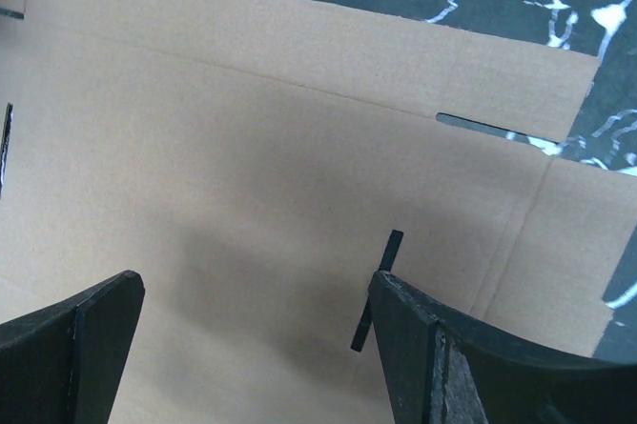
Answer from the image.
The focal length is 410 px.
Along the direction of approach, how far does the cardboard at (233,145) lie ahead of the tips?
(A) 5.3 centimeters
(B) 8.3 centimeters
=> A
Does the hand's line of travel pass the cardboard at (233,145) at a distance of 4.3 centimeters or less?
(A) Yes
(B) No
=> A
